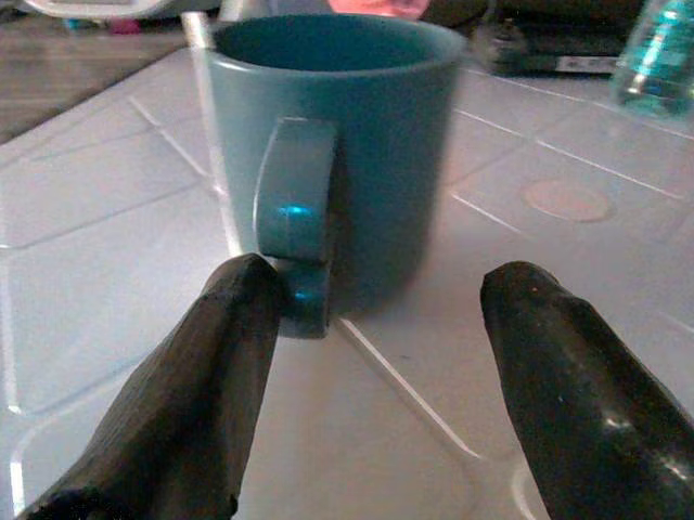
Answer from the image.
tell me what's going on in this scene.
a teal mug sits on a pale surface marked with light lines, with its handle facing the camera. two dark gripper fingers reach in from the bottom, the left one close to the handle. a few blurry items are in the background, including a clear greenish object and something pink.
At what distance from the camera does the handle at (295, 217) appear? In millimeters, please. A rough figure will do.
87 mm
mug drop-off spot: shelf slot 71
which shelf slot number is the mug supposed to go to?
the mug should go to shelf slot 71.
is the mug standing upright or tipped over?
the mug is standing upright.
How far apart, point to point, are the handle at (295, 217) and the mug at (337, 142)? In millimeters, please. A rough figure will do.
25 mm
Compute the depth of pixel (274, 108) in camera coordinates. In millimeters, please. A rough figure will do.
103 mm
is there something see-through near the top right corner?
yes, there's a clear, greenish object up there.
